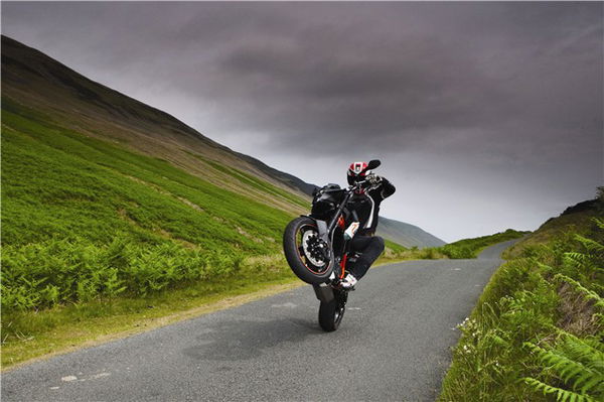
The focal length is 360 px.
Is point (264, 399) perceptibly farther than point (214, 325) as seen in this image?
No

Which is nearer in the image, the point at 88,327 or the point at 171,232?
the point at 88,327

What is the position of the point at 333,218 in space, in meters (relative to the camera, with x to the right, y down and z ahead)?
(0.60, 0.32, 6.81)

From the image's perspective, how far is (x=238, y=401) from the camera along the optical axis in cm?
451

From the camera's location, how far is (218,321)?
26.6 feet

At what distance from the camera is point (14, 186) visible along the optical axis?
107 feet

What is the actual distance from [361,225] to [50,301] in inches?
308

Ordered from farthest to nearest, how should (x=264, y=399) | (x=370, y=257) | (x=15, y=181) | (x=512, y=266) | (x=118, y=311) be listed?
(x=15, y=181) > (x=512, y=266) > (x=118, y=311) > (x=370, y=257) > (x=264, y=399)

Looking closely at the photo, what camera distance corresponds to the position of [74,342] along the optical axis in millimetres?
6910

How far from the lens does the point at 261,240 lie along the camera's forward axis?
161 feet

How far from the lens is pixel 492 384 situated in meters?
4.30

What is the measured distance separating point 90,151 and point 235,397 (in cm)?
6875

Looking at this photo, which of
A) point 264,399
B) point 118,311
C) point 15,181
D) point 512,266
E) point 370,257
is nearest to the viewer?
point 264,399

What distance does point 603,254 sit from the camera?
24.8 ft

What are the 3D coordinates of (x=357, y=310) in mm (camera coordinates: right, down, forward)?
(1463, 2874, 9508)

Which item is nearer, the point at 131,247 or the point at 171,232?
the point at 131,247

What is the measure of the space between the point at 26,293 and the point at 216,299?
478 centimetres

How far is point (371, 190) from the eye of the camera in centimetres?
762

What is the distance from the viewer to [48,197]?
33.5 meters

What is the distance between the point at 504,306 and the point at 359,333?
11.8 ft

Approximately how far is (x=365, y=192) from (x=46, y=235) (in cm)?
2611

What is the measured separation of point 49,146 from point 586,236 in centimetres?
6431

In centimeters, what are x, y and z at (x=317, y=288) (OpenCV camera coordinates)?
(28, 159, 661)
